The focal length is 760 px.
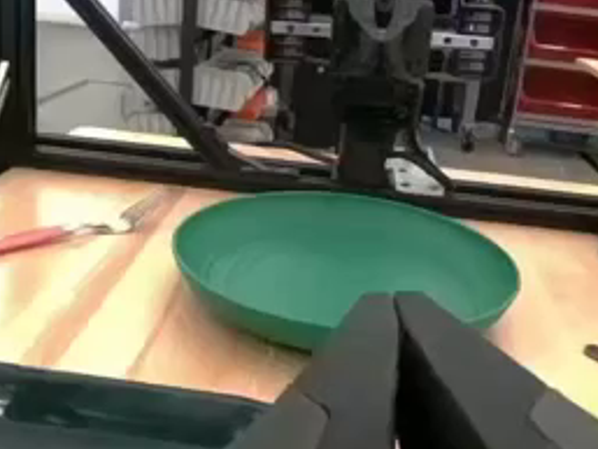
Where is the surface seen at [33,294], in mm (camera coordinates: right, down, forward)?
(-178, 46, 511)

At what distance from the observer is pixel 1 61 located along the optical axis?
722 mm

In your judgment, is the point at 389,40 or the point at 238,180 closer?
the point at 389,40

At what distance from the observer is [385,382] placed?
76 mm

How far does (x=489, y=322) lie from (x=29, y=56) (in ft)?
1.696

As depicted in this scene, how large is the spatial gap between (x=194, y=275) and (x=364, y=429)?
16.67 inches

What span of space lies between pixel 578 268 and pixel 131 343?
386mm

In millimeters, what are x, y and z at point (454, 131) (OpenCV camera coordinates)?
(908, -543, 4344)

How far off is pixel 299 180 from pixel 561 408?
26.77 inches

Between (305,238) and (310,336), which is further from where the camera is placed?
(305,238)

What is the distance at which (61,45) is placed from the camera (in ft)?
18.357

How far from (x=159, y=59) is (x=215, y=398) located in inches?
95.03

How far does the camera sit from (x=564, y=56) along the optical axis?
3.967m

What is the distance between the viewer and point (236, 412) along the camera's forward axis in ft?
1.225

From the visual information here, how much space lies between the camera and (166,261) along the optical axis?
0.583 meters

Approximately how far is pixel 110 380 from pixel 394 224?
307mm

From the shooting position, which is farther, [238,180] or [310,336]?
[238,180]

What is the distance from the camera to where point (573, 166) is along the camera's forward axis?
4.105m

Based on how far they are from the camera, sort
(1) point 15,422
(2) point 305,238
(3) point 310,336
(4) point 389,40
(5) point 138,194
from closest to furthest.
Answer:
(1) point 15,422
(3) point 310,336
(4) point 389,40
(2) point 305,238
(5) point 138,194

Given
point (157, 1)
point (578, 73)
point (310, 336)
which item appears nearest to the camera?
point (310, 336)

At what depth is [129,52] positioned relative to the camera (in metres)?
0.717

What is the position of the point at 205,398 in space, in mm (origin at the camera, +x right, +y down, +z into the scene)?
(-46, 86, 377)

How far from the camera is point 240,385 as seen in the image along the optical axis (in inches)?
17.08
